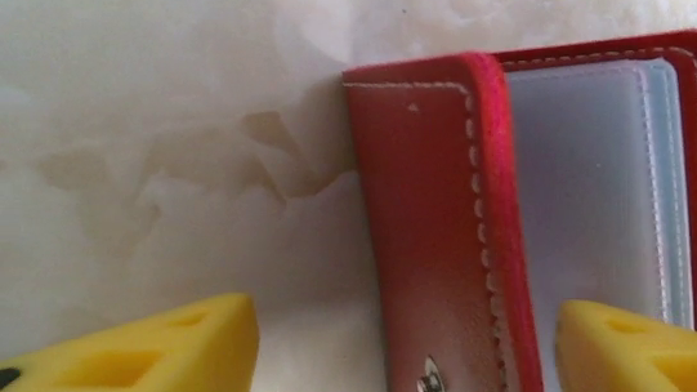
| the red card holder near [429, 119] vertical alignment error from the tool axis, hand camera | 37 mm up. |
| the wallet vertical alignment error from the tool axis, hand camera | 24 mm up. |
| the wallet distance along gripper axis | 11 mm. |
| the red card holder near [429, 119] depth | 86 mm. |
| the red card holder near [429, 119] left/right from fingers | 4 mm right. |
